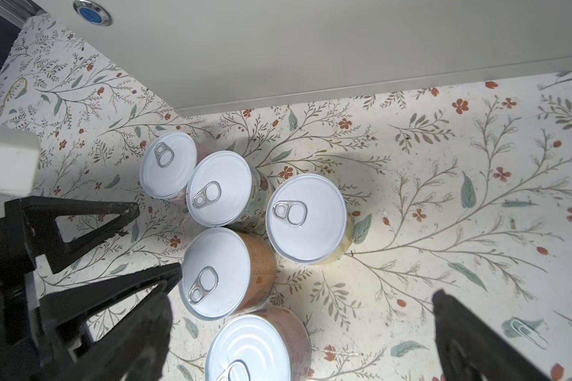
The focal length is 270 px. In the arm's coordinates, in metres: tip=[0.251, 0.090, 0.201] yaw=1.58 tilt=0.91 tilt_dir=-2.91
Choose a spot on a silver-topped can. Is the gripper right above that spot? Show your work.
Silver-topped can: pixel (229, 190)
Where the gripper would land: (353, 291)
Offset right in the image ≈ -0.111 m
Offset up in the image ≈ 0.088 m
Image right, in the arm's axes = (cos(yaw), sin(yaw)) = (cos(1.58), sin(1.58)) = (-0.009, 1.000)
Image up, in the arm's axes = (-sin(yaw), cos(yaw)) = (-1.000, -0.009)
Move = offset right · image right + offset up · image up = -0.111 · (-0.009, 1.000) + 0.088 · (-1.000, -0.009) = (-0.087, -0.112) m
New position = tip + move = (0.251, 0.090) + (-0.087, -0.112) = (0.164, -0.022) m
Distance to move = √((-0.087)² + (-0.112)²) = 0.142 m
Lined up (within 0.02 m)? 0.142 ≥ 0.02, so no
